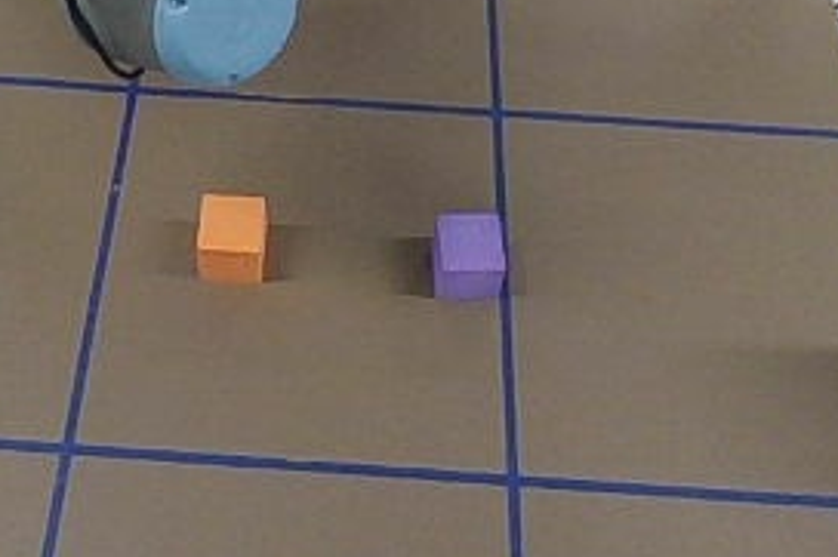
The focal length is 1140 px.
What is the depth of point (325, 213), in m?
1.159
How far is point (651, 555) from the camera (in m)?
0.964
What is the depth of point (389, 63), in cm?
127.2
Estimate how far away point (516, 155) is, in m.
1.203
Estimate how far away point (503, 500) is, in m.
0.991
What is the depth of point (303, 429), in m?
1.029
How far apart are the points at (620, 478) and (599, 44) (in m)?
0.498
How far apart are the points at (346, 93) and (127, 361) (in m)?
0.381
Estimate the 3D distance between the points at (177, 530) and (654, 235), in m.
0.550
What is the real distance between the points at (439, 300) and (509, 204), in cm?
13.9
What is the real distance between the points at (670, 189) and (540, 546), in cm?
40.1
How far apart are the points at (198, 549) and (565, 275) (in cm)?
43.6
